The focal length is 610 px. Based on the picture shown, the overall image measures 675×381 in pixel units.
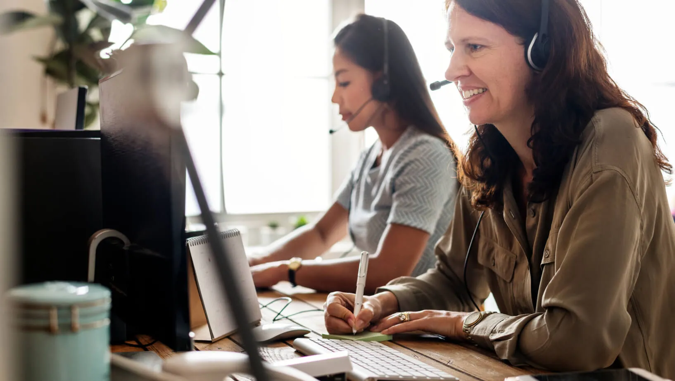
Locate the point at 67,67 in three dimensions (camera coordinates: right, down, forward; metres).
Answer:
(-1.04, -0.48, 2.34)

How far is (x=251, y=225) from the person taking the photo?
2953mm

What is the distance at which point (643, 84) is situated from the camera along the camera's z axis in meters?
3.17

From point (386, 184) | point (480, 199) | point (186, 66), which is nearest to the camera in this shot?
point (186, 66)

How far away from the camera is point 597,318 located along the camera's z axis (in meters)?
0.89

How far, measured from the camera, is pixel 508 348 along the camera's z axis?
935mm

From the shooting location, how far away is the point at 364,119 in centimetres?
193

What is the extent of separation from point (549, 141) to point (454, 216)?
36 centimetres

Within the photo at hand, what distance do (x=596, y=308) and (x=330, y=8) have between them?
94.9 inches

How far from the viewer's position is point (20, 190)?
0.81 meters

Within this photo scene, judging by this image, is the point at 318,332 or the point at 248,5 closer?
the point at 318,332

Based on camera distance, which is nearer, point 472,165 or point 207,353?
point 207,353

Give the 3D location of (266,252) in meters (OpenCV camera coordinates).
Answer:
(-0.23, 0.20, 2.01)

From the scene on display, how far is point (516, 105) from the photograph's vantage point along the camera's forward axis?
3.79ft

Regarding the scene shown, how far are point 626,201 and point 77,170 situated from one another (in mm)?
854

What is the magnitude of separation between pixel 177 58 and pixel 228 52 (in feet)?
7.51

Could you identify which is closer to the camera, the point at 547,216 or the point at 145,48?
the point at 145,48

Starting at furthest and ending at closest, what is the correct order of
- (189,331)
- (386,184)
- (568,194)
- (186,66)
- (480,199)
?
(386,184)
(480,199)
(568,194)
(189,331)
(186,66)

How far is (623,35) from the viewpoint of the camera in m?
3.08

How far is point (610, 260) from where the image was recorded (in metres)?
0.90

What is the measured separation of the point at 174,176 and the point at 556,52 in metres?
0.72

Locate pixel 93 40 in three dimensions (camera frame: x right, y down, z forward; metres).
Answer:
(-0.98, -0.60, 2.44)

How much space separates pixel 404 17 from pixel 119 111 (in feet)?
7.06
